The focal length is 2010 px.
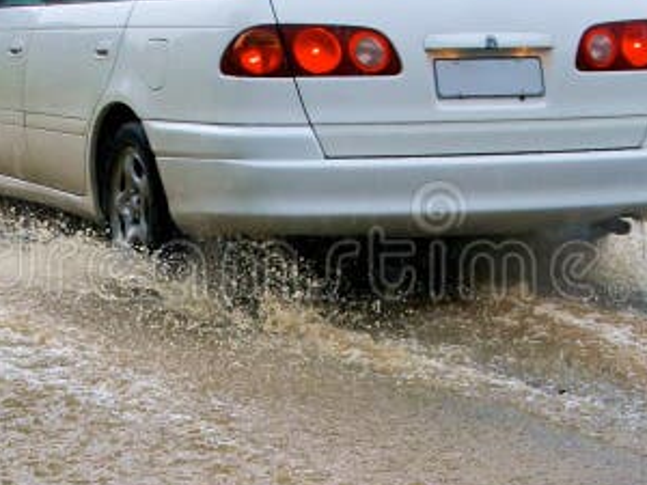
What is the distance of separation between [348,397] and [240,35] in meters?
1.69

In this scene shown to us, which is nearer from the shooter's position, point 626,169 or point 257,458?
point 257,458

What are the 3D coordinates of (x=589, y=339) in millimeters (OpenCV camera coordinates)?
(908, 331, 6877)

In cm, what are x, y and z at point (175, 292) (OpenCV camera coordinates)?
(-56, 19, 760)

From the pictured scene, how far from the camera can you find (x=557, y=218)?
7462 mm

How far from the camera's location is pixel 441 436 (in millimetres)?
5586

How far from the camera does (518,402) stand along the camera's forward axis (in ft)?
19.7

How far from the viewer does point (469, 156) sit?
7228mm

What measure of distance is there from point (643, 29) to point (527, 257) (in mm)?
1221

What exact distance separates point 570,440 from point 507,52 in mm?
2154

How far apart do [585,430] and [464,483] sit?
0.68 metres

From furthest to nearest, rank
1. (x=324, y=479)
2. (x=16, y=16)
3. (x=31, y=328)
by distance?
(x=16, y=16) > (x=31, y=328) > (x=324, y=479)

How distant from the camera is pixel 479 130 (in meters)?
7.25

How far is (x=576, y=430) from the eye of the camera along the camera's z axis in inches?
223

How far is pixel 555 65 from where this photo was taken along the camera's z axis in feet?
24.3

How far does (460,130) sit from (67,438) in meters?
2.28

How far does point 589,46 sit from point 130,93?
1.76m

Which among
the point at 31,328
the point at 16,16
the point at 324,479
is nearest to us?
the point at 324,479

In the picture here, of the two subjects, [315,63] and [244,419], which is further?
[315,63]

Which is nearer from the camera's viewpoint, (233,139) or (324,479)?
(324,479)

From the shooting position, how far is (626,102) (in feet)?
24.8

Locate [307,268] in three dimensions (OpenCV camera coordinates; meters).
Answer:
(-0.06, 0.10, 8.06)

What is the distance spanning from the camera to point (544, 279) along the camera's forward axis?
8.10 m
